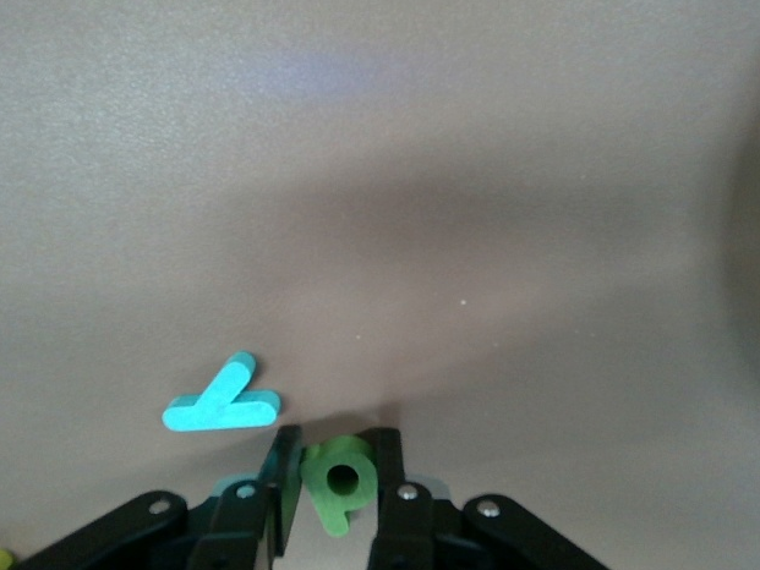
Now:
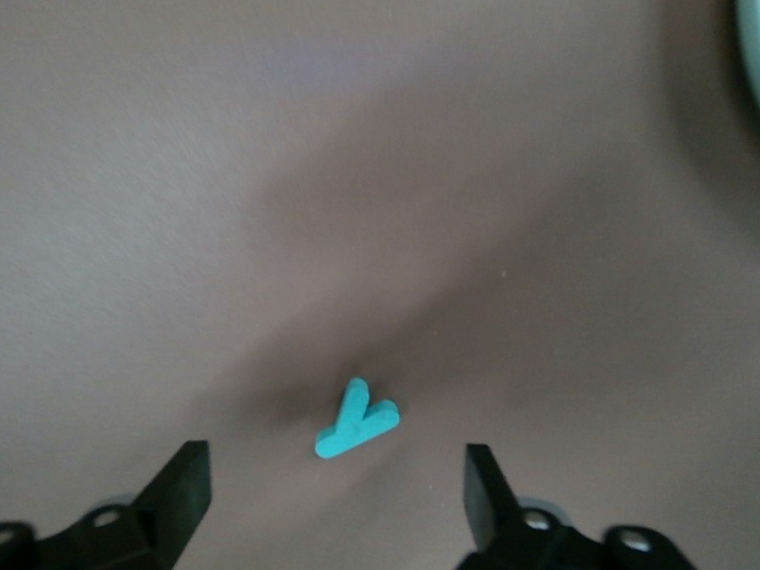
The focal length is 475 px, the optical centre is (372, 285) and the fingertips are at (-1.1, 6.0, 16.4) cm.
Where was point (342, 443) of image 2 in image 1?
[195, 420]
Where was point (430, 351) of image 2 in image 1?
[344, 355]
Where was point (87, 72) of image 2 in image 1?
out of view
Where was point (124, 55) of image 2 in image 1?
out of view
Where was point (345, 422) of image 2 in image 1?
[210, 397]
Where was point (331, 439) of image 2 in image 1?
[185, 410]
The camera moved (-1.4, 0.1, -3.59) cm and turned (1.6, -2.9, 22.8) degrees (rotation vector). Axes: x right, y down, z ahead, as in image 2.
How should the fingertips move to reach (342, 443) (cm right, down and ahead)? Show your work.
Match in image 1: (195, 420)
Lens distortion: small
Without the rotation = (195, 420) rotated by (-1.6, 2.9, -22.8) degrees = (288, 485)
Shift in x = 288 − 342 = -54 px
Pixels from centre = 288 − 372 = -84 px
Depth = (focal length × move right − pixels from centre × move ahead) / shift = (475 × (-1.4) − (-84) × (-3.59)) / (-54) = (-665 − 301.56) / (-54) = -966.56 / (-54) = 17.9 cm
Right of the camera = (x − centre x) × depth / focal length = (342 − 372) × 17.9 / 475 = -1.1 cm
Down from the camera = (y − centre y) × depth / focal length = (443 − 285) × 17.9 / 475 = 6.0 cm
From the fingertips = (right, down, depth) − fingertips = (-1.1, 6.0, 17.9) − (-1.1, 6.0, 16.4) = (0.0, 0.0, 1.5) cm
Between the fingers? no
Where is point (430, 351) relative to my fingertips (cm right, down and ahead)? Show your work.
Match in image 1: (344, 355)
Lens distortion: small
Without the rotation = (344, 355) rotated by (-1.6, 2.9, -22.8) degrees = (399, 369)
Shift in x = 399 − 430 = -31 px
Pixels from centre = 399 − 372 = 27 px
Depth = (focal length × move right − pixels from centre × move ahead) / shift = (475 × (-1.4) − 27 × (-3.59)) / (-31) = (-665 − (-96.93)) / (-31) = -568.07 / (-31) = 18.3 cm
Right of the camera = (x − centre x) × depth / focal length = (430 − 372) × 18.3 / 475 = 2.2 cm
Down from the camera = (y − centre y) × depth / focal length = (351 − 285) × 18.3 / 475 = 2.5 cm
From the fingertips = (right, down, depth) − fingertips = (2.2, 2.5, 18.3) − (-1.1, 6.0, 16.4) = (3.3, -3.5, 1.9) cm
Between the fingers? no
